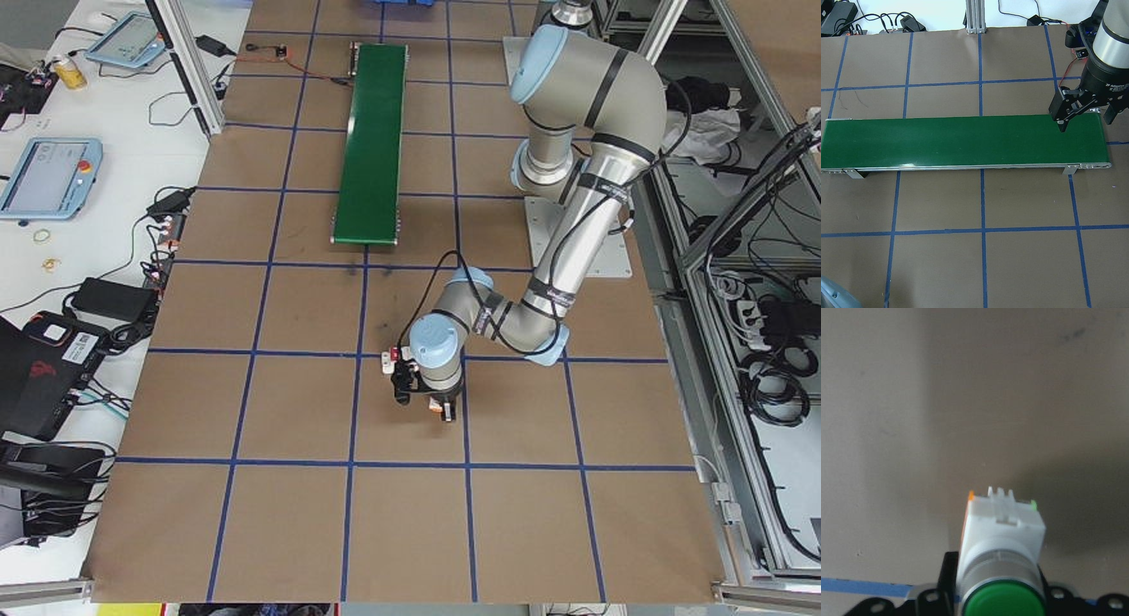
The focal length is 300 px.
The camera is separated from pixel [930, 427] by 149 millimetres.
The camera is separated from the button seen at [1001, 529] by 122 millimetres.
The camera is separated from pixel [1049, 570] by 174 millimetres.
The camera is separated from pixel [991, 555] by 119 millimetres.
The camera is separated from pixel [825, 562] by 179 millimetres.
The camera is separated from pixel [1100, 444] by 148 millimetres.
The real-world distance between the button seen at [1001, 529] and pixel [930, 427] is approximately 62 millimetres.
